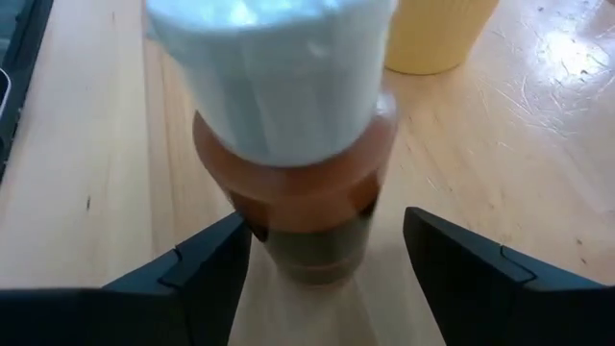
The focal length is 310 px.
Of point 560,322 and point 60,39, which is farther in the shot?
point 60,39

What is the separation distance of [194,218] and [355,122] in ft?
0.322

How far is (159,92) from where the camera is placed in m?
0.164

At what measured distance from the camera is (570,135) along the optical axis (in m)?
0.129

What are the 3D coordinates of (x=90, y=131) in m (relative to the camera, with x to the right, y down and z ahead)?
(-0.107, -0.020, 0.154)

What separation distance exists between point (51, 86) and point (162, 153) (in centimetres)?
9.1

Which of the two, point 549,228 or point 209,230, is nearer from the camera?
point 209,230

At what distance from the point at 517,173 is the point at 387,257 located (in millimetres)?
63

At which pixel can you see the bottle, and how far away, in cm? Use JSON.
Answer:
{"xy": [287, 153], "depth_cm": 4.6}

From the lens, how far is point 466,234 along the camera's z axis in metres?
0.084

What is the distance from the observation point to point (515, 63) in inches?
5.97

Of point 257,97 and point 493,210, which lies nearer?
point 257,97

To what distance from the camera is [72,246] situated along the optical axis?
0.124 m

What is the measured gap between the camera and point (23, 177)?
144mm

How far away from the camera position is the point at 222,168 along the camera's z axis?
50 mm

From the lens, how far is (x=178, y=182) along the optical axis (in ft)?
0.442

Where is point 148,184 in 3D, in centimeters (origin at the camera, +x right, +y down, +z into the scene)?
(-6.9, 0.5, 13.6)

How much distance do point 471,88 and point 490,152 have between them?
3.6 centimetres
